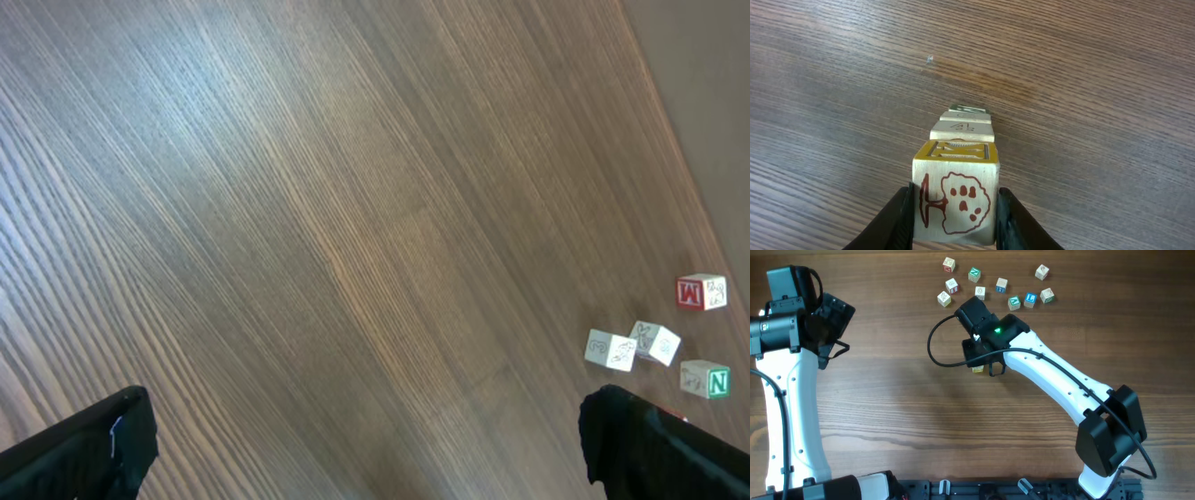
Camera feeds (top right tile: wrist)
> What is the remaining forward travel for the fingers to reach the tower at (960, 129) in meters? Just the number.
0.043
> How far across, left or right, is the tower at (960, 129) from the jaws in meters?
right 0.002
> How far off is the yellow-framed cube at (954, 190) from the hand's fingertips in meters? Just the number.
0.007
